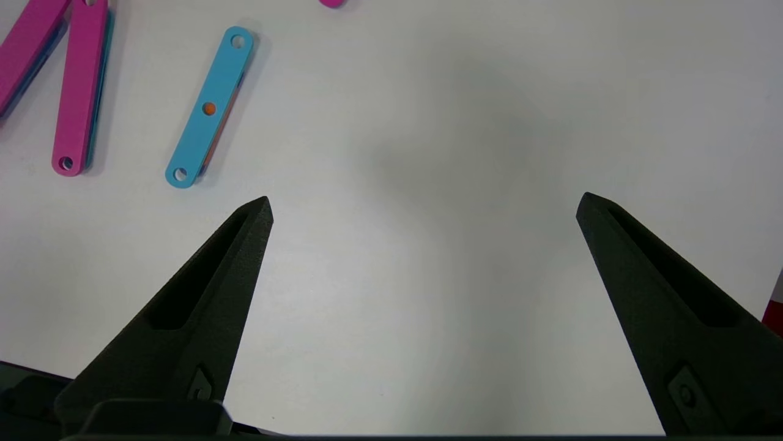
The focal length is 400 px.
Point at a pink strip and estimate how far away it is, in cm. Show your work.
Location: (88, 20)
Opposite edges: (62, 84), (97, 89)
Apparent size = √((97 − 62)² + (89 − 84)²) = 35 px
Physical size ≈ 2.3 cm
Distance = focal length × physical size ÷ apparent size = 400 × 2.3 ÷ 35 = 26.3 cm
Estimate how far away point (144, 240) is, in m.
0.293
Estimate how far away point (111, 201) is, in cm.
29.0
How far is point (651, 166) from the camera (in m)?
0.308
